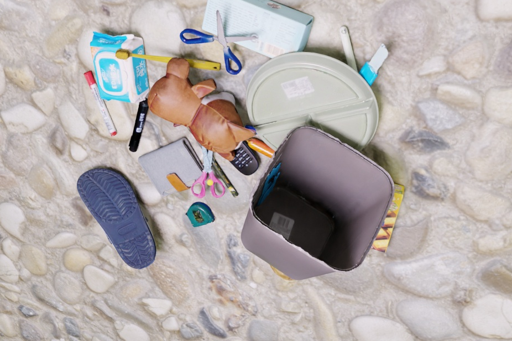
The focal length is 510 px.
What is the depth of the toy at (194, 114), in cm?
91.9
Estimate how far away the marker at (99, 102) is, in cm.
106.4
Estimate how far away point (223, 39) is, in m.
0.849
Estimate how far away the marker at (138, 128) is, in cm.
105.3
